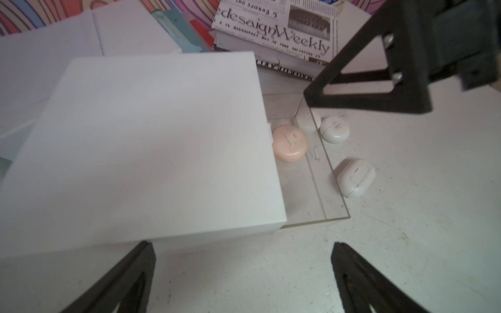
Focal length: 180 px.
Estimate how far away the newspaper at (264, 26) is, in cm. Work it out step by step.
True span ≈ 26.0 cm
Edges: (213, 21), (336, 33)
Span in the image = sqrt((336 - 213)^2 + (33 - 21)^2) = 124 px
Depth = focal length * true span / span in the image = 180 * 26.0 / 124 = 37.7 cm
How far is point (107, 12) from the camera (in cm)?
29.9
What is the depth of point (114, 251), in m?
0.103
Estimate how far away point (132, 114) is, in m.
0.133
